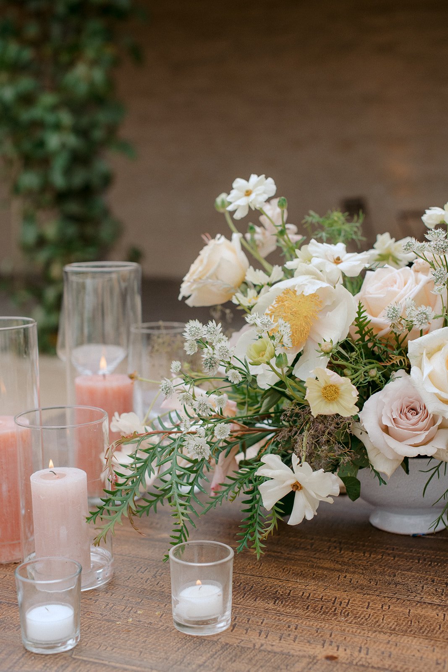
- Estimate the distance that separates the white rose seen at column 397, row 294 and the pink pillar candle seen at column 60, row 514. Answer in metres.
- Around 0.380 metres
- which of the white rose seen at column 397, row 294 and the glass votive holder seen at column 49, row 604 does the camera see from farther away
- The white rose
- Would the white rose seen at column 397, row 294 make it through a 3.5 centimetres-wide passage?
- No
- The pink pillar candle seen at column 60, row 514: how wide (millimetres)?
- Around 49 millimetres
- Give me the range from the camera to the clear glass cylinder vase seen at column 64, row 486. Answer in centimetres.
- Around 98.0 centimetres
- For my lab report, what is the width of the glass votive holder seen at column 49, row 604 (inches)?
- Around 2.0 inches
